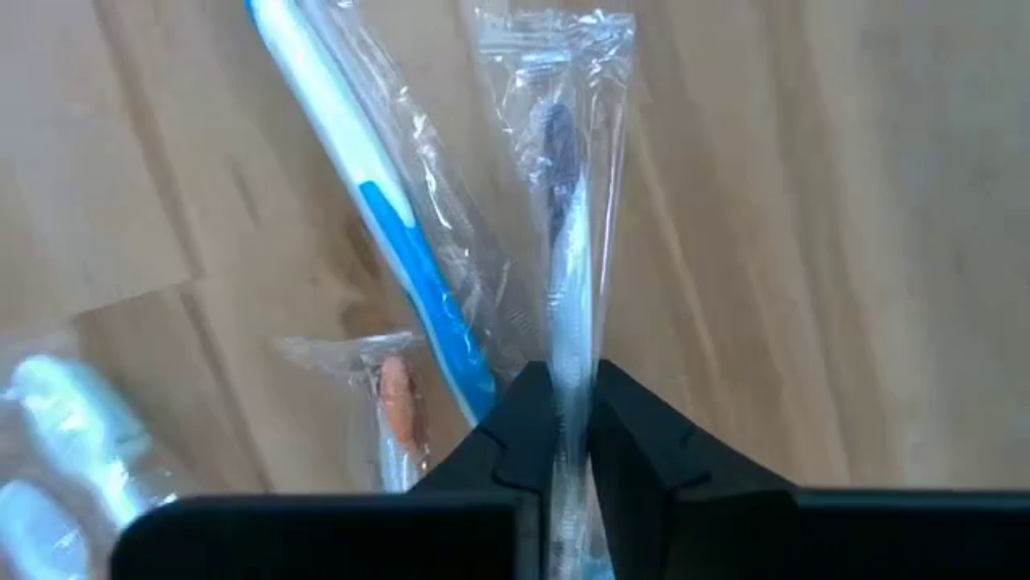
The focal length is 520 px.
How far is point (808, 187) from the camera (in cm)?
10.0
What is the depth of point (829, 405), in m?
0.10
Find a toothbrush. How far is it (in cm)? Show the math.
Pixel: (316, 78)
Opposite edges: (361, 212), (405, 189)
Apparent size = √((405 − 361)² + (212 − 189)²) = 50 px
Real size ≈ 1.1 cm
Depth = focal length × real size ÷ apparent size = 520 × 1.1 ÷ 50 = 11.4 cm
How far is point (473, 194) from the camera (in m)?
0.11
